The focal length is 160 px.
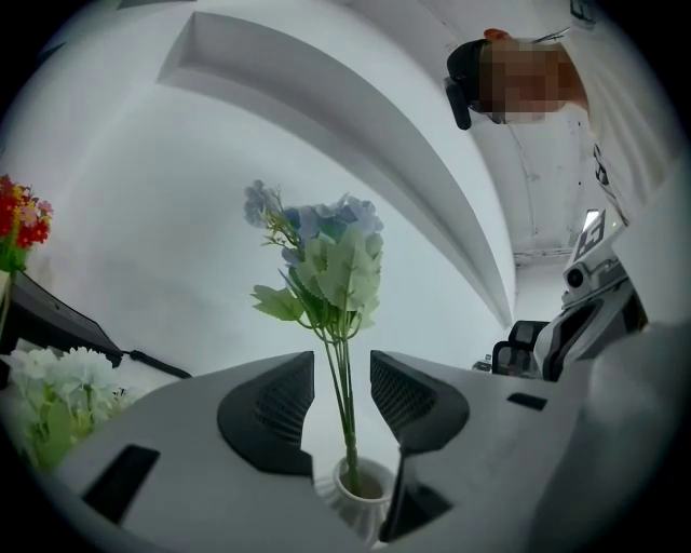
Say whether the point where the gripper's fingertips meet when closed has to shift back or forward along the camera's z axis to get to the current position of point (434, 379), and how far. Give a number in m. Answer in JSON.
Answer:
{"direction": "back", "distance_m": 0.046}

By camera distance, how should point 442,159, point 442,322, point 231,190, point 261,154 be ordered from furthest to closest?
point 442,322
point 442,159
point 261,154
point 231,190

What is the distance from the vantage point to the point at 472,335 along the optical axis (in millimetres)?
963

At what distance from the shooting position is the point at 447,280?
27.69 inches

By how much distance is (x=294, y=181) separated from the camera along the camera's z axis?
0.325 metres

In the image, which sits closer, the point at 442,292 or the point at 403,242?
the point at 403,242

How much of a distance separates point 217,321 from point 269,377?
10.07 inches

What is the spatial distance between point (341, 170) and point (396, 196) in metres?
0.221

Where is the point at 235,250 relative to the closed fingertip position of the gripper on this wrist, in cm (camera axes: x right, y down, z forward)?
(-20.6, -9.7, 15.4)

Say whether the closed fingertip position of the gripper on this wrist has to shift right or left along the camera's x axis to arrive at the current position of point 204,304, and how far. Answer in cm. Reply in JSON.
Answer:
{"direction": "left", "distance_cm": 25.1}

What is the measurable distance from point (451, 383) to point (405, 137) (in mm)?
570

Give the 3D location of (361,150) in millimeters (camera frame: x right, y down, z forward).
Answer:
(52, -382, 433)

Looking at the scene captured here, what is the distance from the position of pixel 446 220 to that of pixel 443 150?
0.345 meters

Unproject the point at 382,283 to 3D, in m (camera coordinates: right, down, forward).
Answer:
(0.110, 0.028, 0.458)

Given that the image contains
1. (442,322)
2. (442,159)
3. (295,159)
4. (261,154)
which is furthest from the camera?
(442,322)

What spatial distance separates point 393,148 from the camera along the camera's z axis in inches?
16.97

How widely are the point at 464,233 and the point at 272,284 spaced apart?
2.902ft

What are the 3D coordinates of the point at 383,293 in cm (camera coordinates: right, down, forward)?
(11.4, 5.7, 46.0)

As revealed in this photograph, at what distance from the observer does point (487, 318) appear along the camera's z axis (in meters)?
1.264

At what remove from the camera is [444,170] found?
43.5cm

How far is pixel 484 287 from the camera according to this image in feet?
3.780

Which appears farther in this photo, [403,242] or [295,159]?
[403,242]

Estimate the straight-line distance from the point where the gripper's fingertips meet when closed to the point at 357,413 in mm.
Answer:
462

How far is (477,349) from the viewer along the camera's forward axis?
43.18 inches

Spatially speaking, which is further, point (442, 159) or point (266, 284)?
point (442, 159)

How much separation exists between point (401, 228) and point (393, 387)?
0.511 meters

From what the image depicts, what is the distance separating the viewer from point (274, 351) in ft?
0.959
